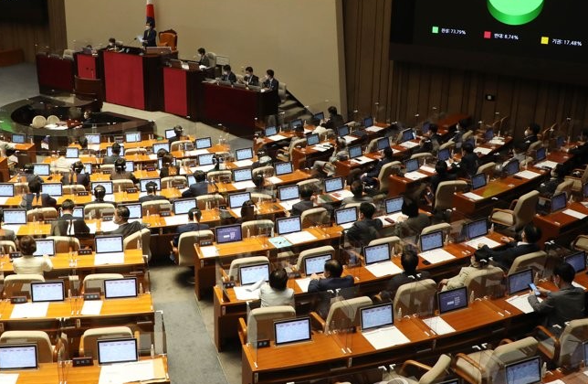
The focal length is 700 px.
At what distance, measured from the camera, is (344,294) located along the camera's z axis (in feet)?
23.2

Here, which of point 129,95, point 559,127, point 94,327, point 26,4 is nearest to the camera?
point 94,327

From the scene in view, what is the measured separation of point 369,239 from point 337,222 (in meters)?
0.91

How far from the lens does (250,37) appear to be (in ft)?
61.6

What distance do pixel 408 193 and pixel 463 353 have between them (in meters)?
5.11

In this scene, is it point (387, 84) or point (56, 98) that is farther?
point (56, 98)

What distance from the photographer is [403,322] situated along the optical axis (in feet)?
22.8

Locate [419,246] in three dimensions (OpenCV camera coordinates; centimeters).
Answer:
(150, 65, 863)

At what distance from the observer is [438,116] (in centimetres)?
1582

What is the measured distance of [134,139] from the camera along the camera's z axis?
14.8 metres

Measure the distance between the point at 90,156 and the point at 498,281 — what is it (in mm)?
8865

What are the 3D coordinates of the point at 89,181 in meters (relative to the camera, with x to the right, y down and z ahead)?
(-3.37, -0.17, 11.28)

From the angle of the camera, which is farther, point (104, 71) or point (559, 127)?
point (104, 71)

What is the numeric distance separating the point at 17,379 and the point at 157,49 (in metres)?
14.1

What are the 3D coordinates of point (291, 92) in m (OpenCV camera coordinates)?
(-0.07, -2.62, 18.46)

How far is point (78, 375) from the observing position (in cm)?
595

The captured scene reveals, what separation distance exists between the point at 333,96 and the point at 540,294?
1099 centimetres

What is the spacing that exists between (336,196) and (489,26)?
20.5 ft

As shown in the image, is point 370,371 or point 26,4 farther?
point 26,4

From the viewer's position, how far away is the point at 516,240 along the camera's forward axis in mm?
8971

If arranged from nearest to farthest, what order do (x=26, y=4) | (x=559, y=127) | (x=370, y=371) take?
1. (x=370, y=371)
2. (x=559, y=127)
3. (x=26, y=4)

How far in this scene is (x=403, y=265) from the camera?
7.51 meters

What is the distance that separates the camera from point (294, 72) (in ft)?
59.8
